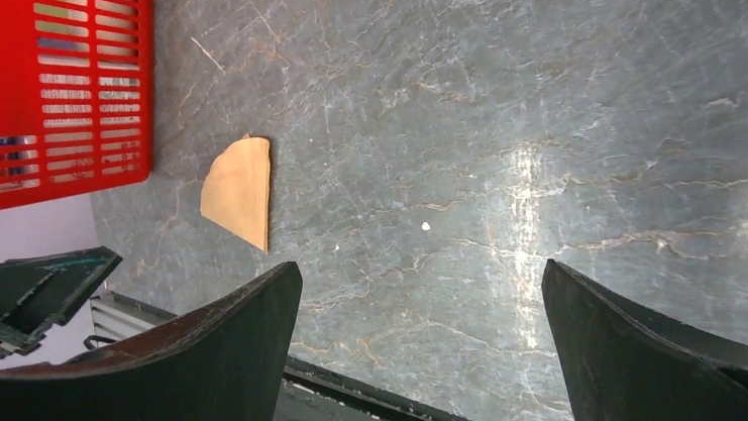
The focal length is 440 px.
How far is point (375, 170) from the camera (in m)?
0.35
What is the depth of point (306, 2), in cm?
36.0
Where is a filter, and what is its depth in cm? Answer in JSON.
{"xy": [240, 191], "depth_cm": 44.3}
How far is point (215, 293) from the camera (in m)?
0.51
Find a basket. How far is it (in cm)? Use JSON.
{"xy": [71, 78], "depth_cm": 43.7}
